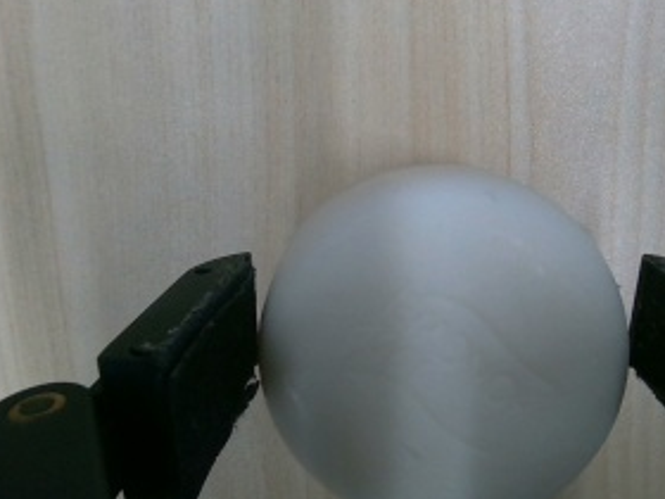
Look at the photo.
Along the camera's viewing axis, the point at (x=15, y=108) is 12 cm out.
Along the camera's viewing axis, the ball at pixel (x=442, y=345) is 7 cm out.
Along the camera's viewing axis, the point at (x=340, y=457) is 8 cm out.
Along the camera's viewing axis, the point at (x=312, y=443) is 8 cm out.
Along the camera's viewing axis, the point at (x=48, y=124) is 12 cm out.
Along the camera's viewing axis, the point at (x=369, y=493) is 8 cm out.
